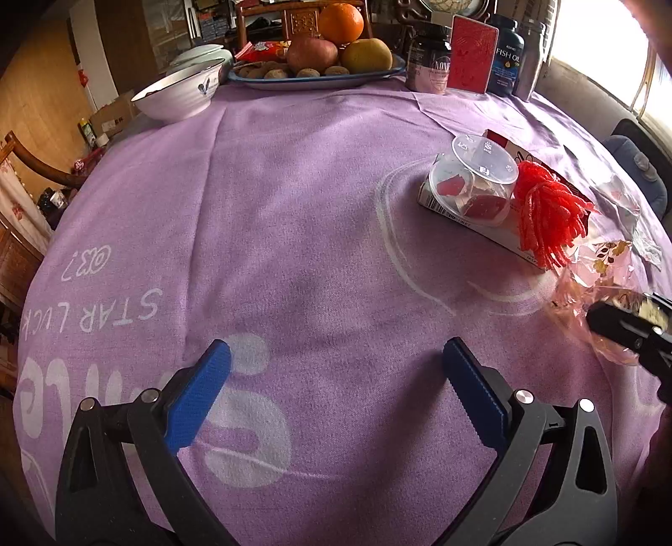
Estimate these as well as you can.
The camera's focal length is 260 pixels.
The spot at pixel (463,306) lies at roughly 122mm from the camera.
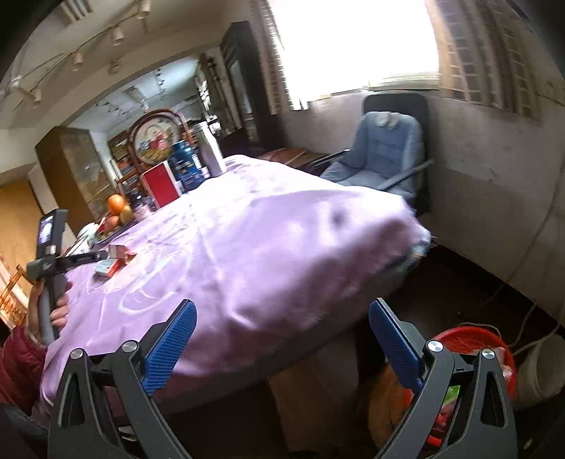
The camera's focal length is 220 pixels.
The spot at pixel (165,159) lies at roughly 729mm from the camera.
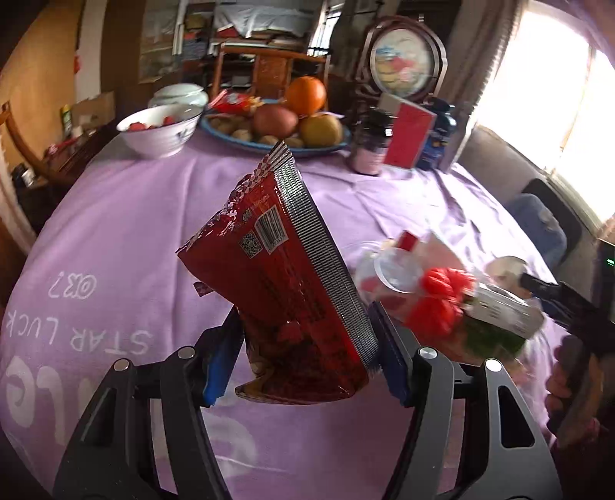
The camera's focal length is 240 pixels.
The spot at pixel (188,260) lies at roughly 88mm from the camera.
